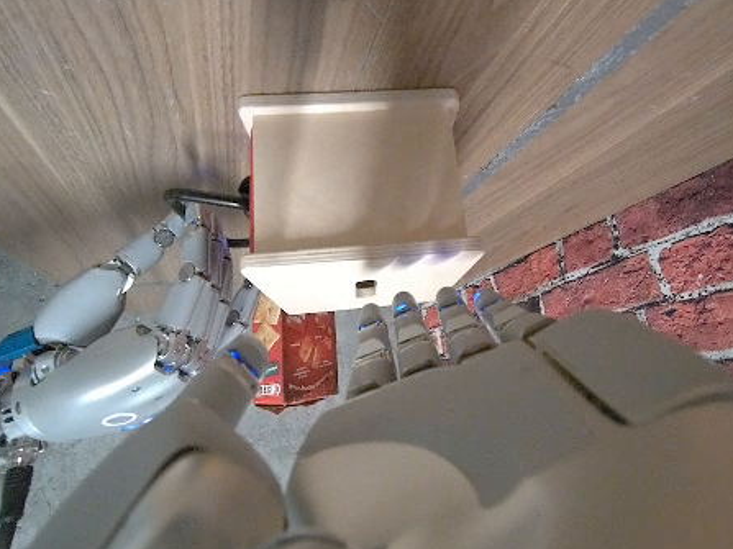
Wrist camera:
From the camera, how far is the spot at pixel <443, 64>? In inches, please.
9.3 in
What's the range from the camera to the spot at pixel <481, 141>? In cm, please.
31.6 cm
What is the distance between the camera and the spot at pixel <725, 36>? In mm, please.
223 mm
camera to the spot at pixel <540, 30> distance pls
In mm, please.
215 mm
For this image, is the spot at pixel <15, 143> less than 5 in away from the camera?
no
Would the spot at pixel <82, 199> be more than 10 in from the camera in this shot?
yes
